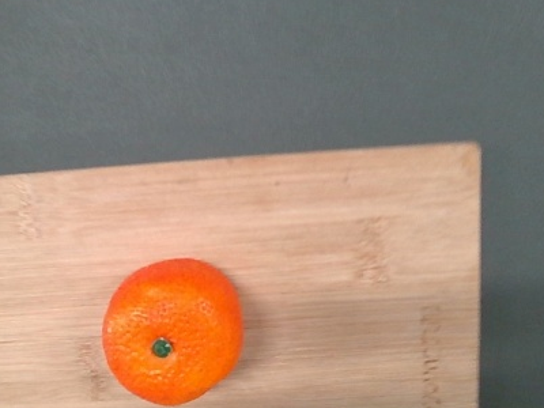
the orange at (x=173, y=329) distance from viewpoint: 9.0 in
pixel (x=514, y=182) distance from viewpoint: 11.9 in
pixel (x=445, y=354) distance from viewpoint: 11.5 in
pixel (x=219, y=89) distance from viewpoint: 11.4 in
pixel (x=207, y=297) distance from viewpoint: 9.3 in
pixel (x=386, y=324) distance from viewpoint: 11.4 in
